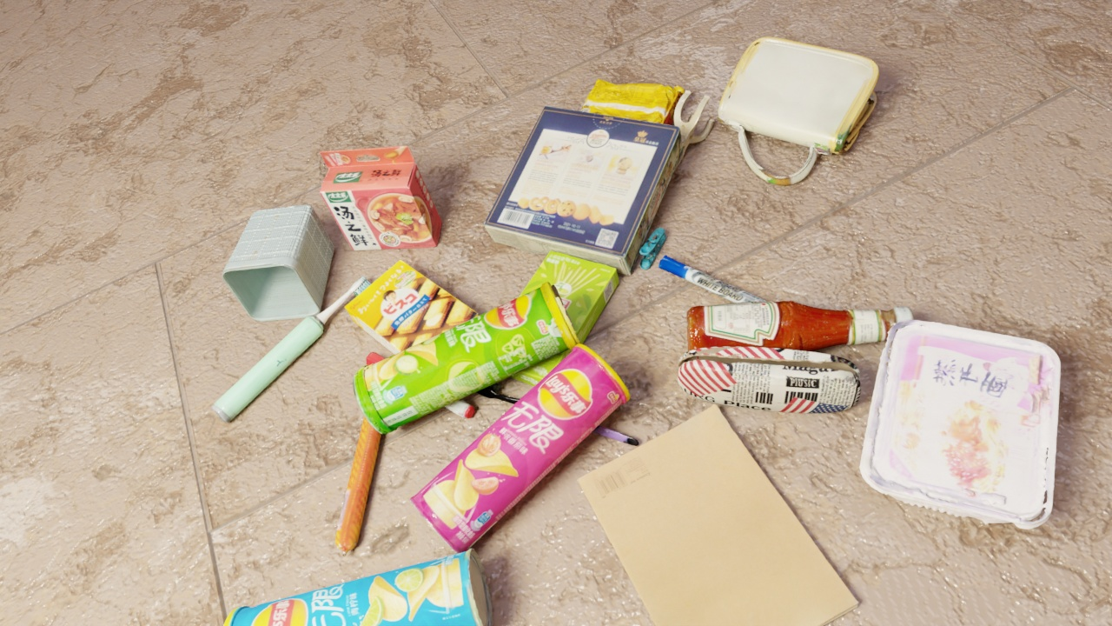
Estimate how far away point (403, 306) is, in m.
0.87
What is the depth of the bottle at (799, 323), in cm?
76.2
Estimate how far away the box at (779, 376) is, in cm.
73.6
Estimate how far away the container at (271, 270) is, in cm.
94.2
